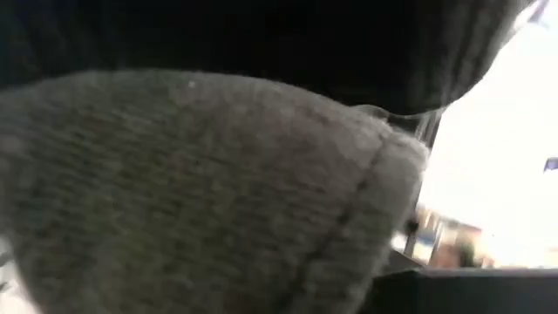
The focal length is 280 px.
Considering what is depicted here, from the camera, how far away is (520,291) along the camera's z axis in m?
0.034

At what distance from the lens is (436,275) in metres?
0.034

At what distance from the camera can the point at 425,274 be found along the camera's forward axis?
1.39 inches

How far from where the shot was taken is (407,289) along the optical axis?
38mm

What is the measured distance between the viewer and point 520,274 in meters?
0.034
